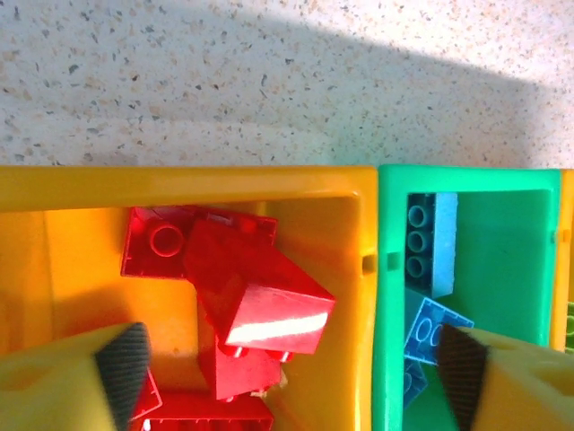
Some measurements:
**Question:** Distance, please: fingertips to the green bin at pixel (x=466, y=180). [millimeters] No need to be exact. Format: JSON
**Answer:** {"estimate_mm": 99}

